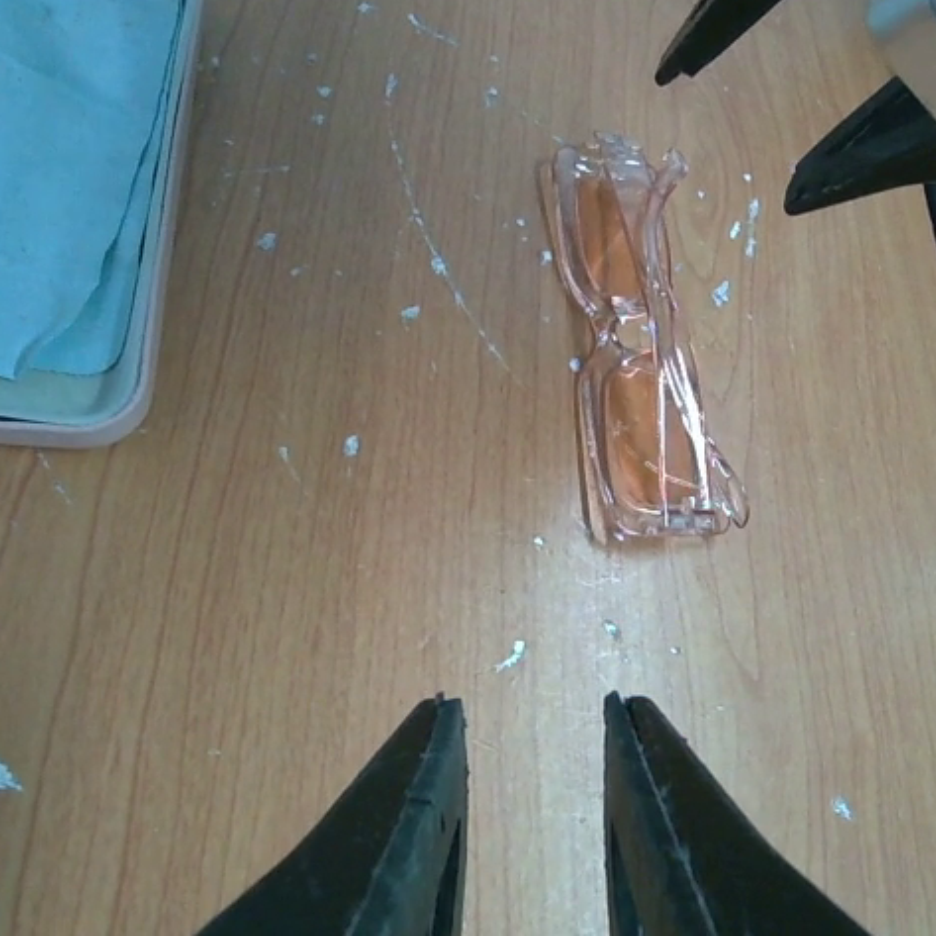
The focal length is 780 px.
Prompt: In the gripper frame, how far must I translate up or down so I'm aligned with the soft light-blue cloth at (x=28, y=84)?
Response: 3.1 inches up

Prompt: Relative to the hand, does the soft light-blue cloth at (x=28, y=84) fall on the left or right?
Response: Left

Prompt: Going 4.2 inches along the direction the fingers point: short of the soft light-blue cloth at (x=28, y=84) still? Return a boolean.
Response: True

